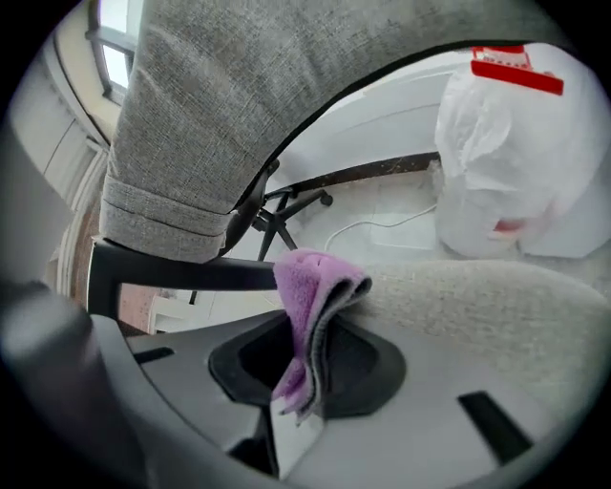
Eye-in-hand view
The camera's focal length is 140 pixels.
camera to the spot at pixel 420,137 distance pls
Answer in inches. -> It's about 15.5in away.
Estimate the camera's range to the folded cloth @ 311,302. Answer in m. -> Its depth is about 0.092m.
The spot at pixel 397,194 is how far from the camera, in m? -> About 0.577m.
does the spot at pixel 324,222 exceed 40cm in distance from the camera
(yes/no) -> yes
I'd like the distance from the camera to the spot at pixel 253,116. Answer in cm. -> Roughly 6.8cm from the viewpoint.
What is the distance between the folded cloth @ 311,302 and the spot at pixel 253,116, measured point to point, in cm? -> About 12.4cm.
